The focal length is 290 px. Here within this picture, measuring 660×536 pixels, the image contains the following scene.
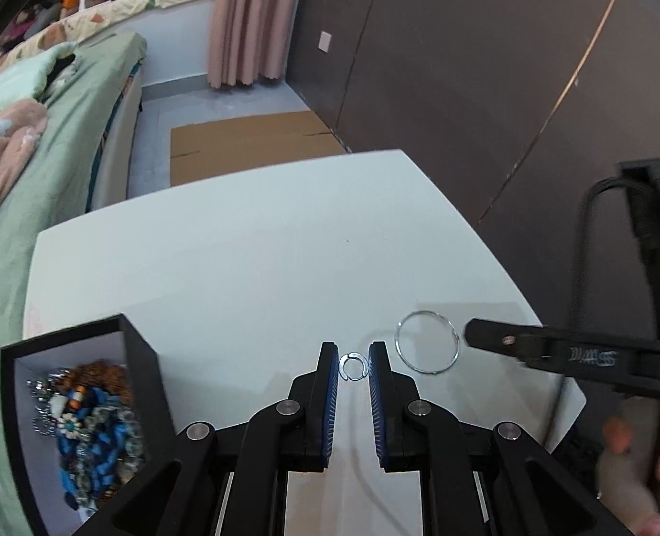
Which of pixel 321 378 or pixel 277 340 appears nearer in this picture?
pixel 321 378

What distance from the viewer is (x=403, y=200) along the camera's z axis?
289 millimetres

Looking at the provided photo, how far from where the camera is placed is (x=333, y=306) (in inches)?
8.22

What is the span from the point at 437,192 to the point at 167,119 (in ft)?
4.356

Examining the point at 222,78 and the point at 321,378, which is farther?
the point at 222,78

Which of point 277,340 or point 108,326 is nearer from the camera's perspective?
point 108,326

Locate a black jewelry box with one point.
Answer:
(86, 420)

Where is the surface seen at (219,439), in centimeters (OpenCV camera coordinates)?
(-3.1, 4.7, 6.8)

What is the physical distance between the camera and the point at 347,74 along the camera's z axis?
94.5 cm

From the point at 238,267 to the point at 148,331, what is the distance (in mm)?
82

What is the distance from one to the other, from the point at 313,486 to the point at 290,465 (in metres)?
0.102

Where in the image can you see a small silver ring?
(352, 366)

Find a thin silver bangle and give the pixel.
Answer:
[427,342]

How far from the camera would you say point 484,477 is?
5.4 centimetres

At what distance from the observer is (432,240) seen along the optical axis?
26.3 cm

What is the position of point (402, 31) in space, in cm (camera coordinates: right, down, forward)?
(19.6, -69.8, 64.2)

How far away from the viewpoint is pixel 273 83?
56.48 inches

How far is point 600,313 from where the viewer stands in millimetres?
392

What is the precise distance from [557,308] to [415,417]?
62.7 centimetres

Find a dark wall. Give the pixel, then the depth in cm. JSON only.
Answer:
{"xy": [492, 86], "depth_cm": 48.6}

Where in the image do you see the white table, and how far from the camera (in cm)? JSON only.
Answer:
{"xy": [254, 267], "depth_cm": 21.5}

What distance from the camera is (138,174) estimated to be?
859 millimetres
